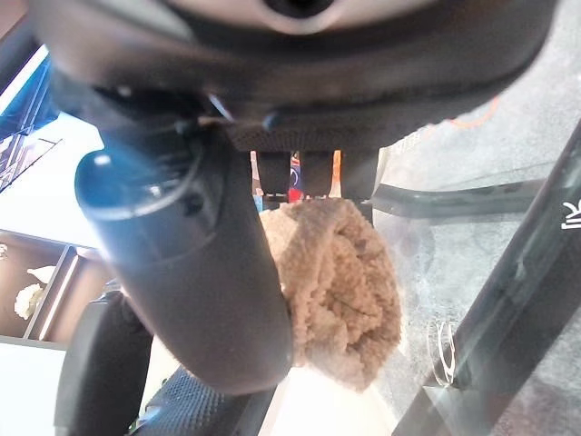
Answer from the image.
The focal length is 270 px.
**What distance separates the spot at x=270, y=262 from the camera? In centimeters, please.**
8.2 cm.

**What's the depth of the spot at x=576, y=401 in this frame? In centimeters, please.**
20.1 cm from the camera.

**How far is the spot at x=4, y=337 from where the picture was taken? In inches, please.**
About 35.9 in from the camera.

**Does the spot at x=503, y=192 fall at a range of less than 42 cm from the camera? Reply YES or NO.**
NO

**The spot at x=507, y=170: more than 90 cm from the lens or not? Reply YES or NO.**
NO

